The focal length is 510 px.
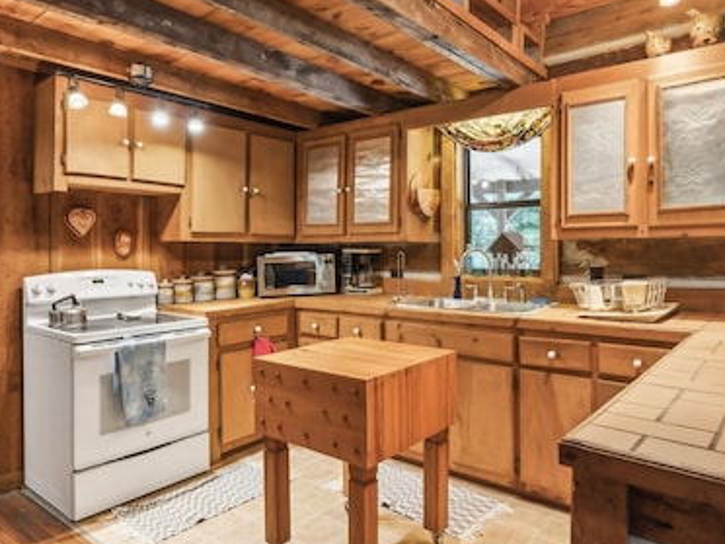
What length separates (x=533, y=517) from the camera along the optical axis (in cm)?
262

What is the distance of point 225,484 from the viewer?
9.87 feet

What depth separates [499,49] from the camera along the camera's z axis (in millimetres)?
2820

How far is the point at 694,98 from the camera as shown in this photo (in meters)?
2.46

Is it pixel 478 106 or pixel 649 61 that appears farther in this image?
pixel 478 106

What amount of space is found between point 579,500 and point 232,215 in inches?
125

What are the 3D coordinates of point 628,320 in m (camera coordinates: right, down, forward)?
(1.27, 0.23, 2.45)

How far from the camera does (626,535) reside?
0.86 metres

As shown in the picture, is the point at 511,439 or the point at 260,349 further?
the point at 260,349

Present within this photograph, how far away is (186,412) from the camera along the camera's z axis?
9.91ft

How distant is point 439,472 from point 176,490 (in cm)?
158

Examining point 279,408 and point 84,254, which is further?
point 84,254

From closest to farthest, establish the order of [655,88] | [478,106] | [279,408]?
[279,408] < [655,88] < [478,106]

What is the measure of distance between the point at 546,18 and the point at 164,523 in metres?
3.66

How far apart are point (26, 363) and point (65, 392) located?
1.73ft

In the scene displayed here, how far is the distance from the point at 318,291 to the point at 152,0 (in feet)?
7.36

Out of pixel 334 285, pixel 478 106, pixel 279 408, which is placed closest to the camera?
pixel 279 408

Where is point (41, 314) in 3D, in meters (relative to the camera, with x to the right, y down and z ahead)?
(-1.86, 0.24, 2.97)

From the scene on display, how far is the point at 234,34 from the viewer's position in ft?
8.76

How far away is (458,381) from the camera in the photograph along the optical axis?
297 cm

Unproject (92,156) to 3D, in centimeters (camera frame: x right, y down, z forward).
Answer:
(-156, -67, 293)

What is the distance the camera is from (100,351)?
8.56ft

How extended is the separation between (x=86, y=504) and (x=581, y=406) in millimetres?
2527
